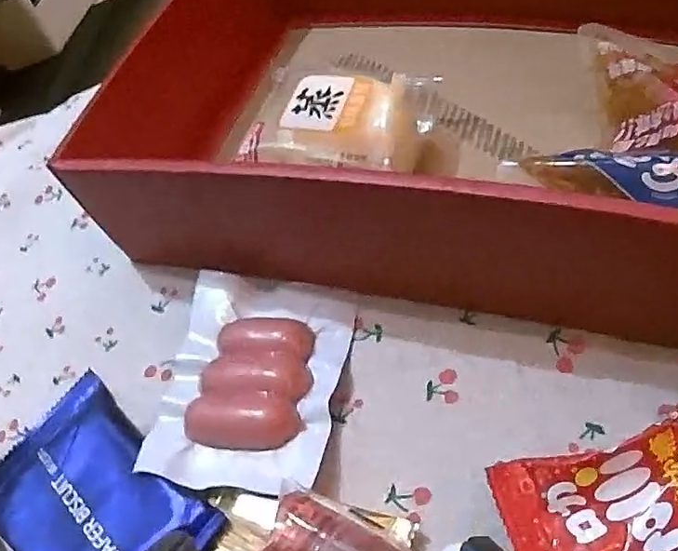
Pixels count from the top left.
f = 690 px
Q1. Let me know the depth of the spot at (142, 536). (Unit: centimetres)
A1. 22.1

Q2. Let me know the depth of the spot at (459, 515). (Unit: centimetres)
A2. 20.9

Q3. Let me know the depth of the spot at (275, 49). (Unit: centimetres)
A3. 38.4

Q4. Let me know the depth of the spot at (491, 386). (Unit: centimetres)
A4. 23.3

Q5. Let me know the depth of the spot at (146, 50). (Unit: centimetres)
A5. 30.7

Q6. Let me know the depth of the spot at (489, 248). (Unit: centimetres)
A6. 21.5

